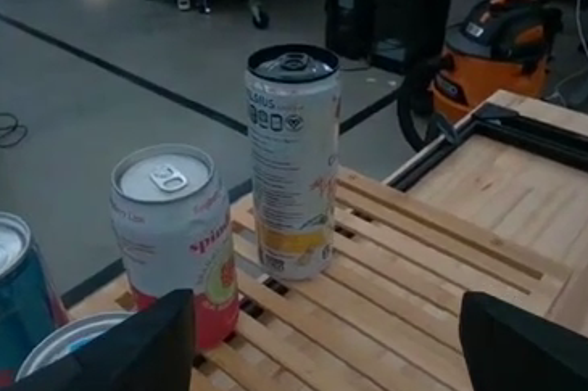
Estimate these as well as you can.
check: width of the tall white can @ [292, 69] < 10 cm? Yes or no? Yes
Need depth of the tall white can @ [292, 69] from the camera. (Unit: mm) 298 mm, roughly.
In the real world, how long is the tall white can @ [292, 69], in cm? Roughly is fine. 16 cm end to end.
